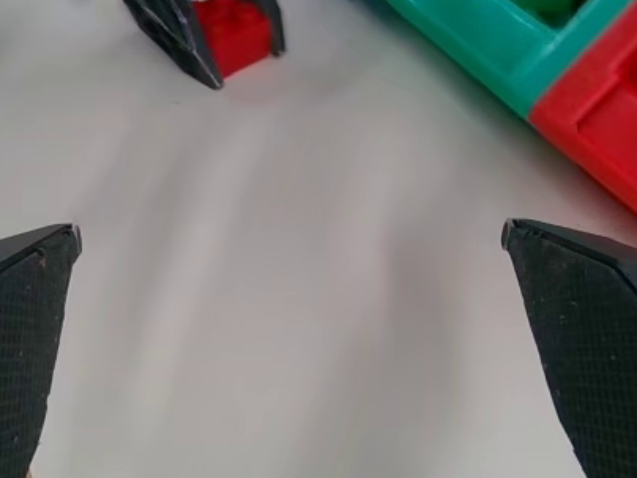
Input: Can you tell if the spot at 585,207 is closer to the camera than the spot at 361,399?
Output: nope
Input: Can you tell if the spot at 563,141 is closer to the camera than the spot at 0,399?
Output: nope
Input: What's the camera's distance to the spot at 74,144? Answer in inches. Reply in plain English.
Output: Depth: 8.8 inches.
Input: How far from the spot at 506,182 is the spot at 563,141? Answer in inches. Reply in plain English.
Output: About 1.0 inches, straight-line.
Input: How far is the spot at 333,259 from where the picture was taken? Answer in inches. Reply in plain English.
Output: The camera is 7.9 inches from the spot at 333,259.
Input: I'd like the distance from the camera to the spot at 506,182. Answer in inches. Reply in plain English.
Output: 8.9 inches, roughly.
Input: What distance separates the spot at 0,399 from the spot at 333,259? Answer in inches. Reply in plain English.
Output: About 5.4 inches.
